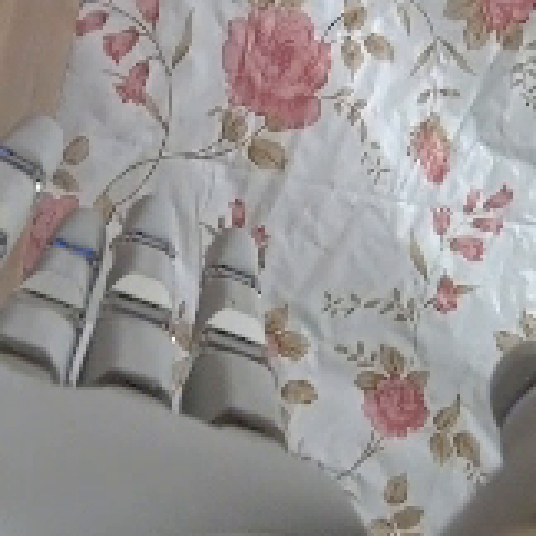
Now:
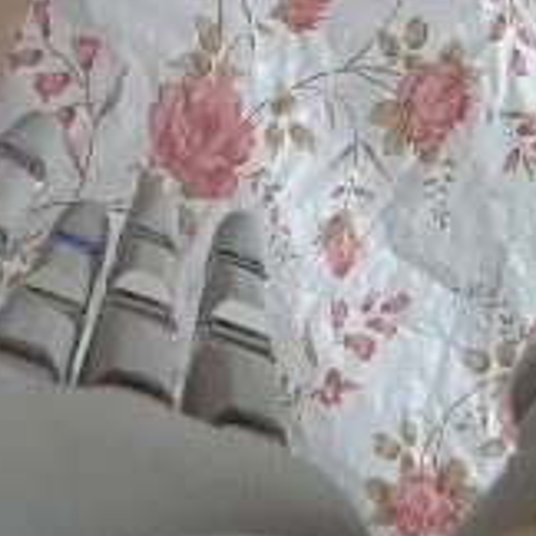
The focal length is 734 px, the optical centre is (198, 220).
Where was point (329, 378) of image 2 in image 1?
[441, 285]
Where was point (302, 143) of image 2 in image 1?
[380, 54]
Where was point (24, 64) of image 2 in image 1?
[91, 29]
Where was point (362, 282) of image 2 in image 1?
[460, 184]
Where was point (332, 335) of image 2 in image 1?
[438, 242]
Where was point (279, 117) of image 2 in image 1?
[352, 32]
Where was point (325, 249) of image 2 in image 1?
[418, 158]
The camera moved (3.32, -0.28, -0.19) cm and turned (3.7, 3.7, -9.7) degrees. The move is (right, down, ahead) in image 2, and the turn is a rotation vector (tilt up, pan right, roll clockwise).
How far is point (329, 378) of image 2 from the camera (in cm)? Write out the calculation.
Same point in image 1: (441, 285)
Lens distortion: small, but non-square pixels can throw off triangulation
Depth ~ 54.3 cm
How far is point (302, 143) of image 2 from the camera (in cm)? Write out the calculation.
Same point in image 1: (380, 54)
Lens distortion: small, but non-square pixels can throw off triangulation
Depth ~ 54.1 cm
